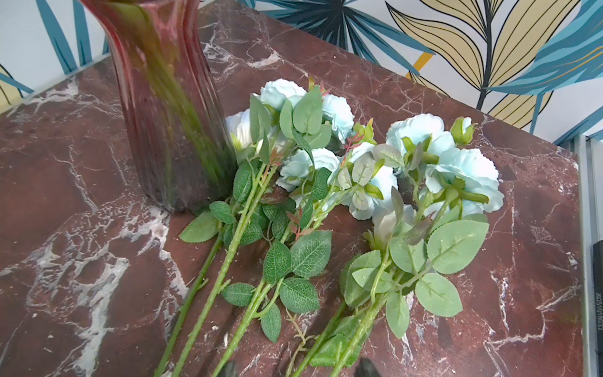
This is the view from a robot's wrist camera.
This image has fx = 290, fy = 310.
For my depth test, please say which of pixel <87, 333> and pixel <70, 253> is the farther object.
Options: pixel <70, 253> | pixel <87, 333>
pixel <70, 253>
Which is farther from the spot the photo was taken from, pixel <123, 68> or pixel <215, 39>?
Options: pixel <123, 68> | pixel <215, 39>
pixel <215, 39>
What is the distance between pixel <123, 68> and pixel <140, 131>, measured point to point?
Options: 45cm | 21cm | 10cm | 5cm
5cm
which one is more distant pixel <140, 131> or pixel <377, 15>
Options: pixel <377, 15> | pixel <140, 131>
pixel <377, 15>
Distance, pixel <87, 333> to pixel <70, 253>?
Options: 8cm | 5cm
8cm
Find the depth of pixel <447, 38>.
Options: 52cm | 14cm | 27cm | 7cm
52cm
